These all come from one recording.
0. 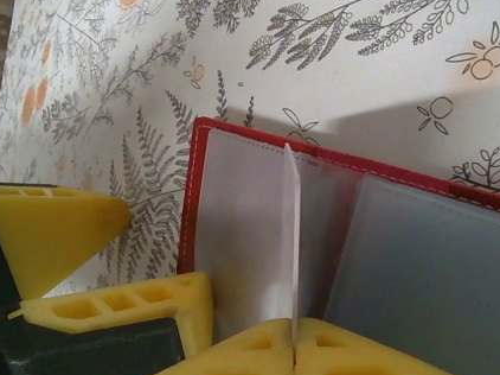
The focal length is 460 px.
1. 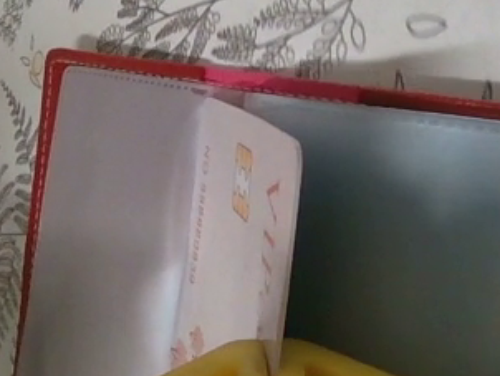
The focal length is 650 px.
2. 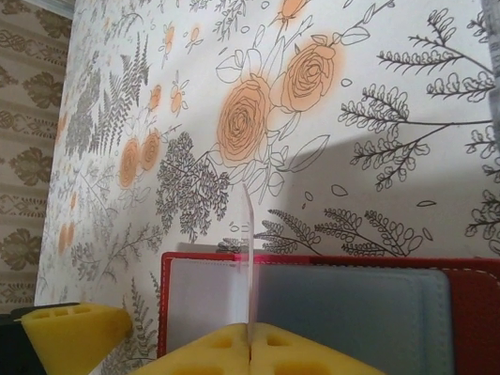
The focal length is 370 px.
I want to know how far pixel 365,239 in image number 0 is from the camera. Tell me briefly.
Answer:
About 0.119 meters from the camera.
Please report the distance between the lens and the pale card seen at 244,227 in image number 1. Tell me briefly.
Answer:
0.104 meters or so.
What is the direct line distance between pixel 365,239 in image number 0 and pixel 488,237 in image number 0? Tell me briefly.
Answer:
Best guess: 0.033 meters.
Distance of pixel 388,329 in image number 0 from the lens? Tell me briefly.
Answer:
About 0.111 meters.
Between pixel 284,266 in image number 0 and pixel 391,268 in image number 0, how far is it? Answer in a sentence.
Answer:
The distance is about 0.039 meters.
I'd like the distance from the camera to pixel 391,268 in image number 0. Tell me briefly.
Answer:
Close to 0.112 meters.
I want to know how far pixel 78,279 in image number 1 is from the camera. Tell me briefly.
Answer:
0.157 meters or so.
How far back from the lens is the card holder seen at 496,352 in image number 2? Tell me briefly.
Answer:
Close to 0.073 meters.
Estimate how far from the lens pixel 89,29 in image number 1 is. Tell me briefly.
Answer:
Close to 0.167 meters.
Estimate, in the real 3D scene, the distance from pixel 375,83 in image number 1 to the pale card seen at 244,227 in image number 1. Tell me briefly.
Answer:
0.031 meters
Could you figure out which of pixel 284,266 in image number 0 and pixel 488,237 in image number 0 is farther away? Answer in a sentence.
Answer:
Pixel 284,266 in image number 0, it's more distant.
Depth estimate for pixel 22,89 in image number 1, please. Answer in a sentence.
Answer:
It's roughly 0.200 meters from the lens.
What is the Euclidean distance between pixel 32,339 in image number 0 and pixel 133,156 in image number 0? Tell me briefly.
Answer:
approx 0.143 meters
